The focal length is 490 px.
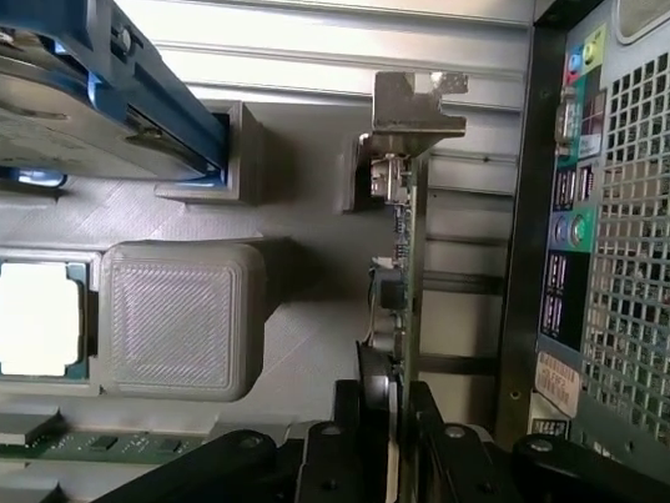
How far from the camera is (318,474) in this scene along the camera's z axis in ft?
0.290

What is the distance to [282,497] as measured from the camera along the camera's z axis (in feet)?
0.320

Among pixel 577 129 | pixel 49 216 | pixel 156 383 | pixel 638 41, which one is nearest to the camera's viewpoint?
pixel 156 383

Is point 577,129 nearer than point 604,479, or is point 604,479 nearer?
point 604,479

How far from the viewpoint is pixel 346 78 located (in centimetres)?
23.3

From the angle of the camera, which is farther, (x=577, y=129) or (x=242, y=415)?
(x=242, y=415)

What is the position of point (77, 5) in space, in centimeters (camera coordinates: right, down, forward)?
(-4.2, -4.1, 8.1)

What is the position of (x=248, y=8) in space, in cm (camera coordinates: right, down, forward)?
(-4.0, -11.4, 23.2)

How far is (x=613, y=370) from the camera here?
158mm

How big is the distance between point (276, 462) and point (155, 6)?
0.219 meters

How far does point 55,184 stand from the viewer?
0.226m

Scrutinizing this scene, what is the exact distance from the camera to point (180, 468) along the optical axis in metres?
0.092

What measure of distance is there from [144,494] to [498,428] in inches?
6.92

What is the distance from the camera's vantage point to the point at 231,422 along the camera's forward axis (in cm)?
23.0

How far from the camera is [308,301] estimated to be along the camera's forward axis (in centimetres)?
22.9

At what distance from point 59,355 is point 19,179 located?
0.264 ft

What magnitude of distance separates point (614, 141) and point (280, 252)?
136mm

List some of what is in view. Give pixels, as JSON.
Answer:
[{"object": "gpu", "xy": [402, 293]}]
